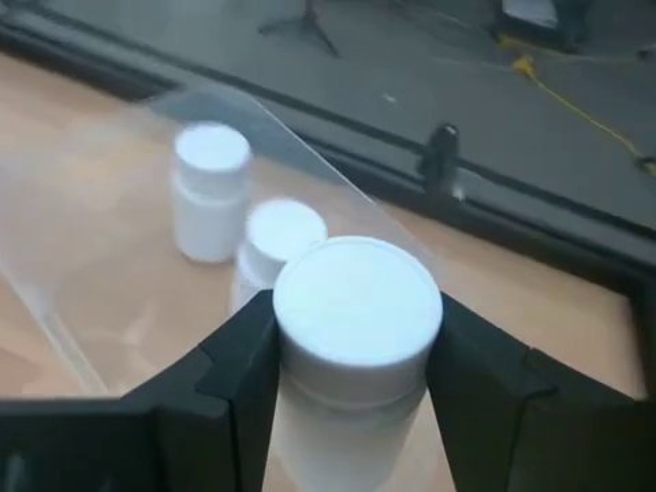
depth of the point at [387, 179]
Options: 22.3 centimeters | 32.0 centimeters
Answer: 32.0 centimeters
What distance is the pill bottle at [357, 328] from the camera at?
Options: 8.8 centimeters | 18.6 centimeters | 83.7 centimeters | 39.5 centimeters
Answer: 8.8 centimeters
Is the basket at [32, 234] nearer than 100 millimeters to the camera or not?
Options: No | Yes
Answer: No
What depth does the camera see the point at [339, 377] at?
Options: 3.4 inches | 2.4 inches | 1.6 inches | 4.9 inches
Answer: 3.4 inches
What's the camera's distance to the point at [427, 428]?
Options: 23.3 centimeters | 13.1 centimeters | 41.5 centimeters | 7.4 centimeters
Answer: 23.3 centimeters
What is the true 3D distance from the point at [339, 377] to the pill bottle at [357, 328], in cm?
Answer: 1.0 centimeters
